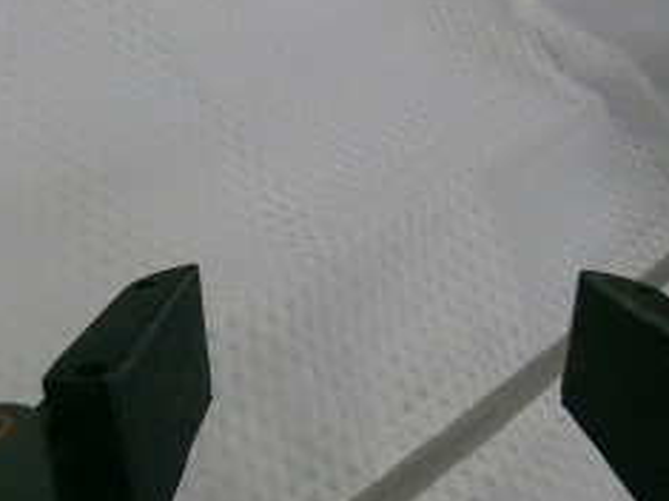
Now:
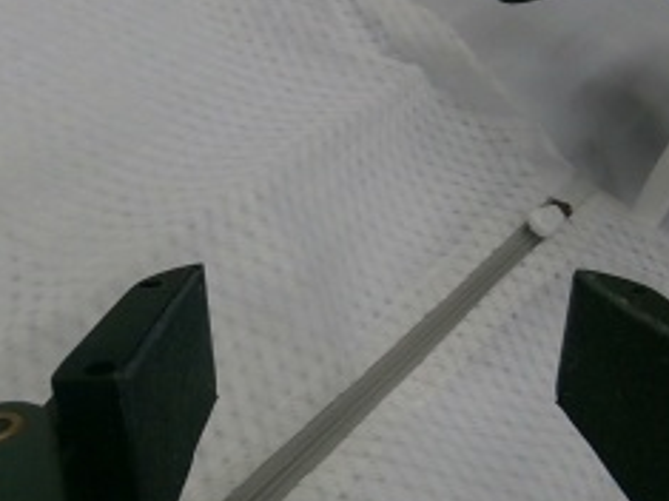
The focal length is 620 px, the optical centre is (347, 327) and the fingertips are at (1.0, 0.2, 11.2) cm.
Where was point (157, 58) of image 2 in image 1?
[384, 64]
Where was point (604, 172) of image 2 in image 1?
out of view
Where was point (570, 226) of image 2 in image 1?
out of view
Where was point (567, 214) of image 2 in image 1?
out of view
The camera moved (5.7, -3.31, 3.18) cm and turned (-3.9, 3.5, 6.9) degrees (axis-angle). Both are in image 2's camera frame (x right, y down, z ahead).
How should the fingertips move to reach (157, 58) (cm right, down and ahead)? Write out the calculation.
Match in image 1: (384, 64)
Lens distortion: small
With the camera's turn undone = (384, 64) rotated by (3.9, -3.5, -6.9) degrees = (311, 12)
Disparity in x = 311 − 157 = 154 px
Pixels from centre = 311 − 347 = -36 px
Depth = (focal length × move right − pixels from centre × move ahead) / disparity = (620 × 5.7 − (-36) × 3.18) / 154 = (3534 − (-114.48)) / 154 = 3648.48 / 154 = 23.7 cm
Right of the camera = (x − centre x) × depth / focal length = (157 − 347) × 23.7 / 620 = -7.3 cm
Down from the camera = (y − centre y) × depth / focal length = (58 − 327) × 23.7 / 620 = -10.3 cm
From the fingertips = (right, down, depth) − fingertips = (-7.3, -10.3, 23.7) − (1.0, 0.2, 11.2) = (-8.3, -10.5, 12.5) cm
If I closed now, would that point be between the fingertips? no
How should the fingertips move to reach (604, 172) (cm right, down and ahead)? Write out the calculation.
Match in image 1: out of view, so can't triangulate
Depth by eye ≈ 27.3 cm
Right of the camera = (x − centre x) × depth / focal length = (604 − 347) × 27.3 / 620 = 11.3 cm
Down from the camera = (y − centre y) × depth / focal length = (172 − 327) × 27.3 / 620 = -6.8 cm
From the fingertips = (right, down, depth) − fingertips = (11.3, -6.8, 27.3) − (1.0, 0.2, 11.2) = (10.3, -7.0, 16.1) cm
If I closed now, would that point be between the fingertips? no
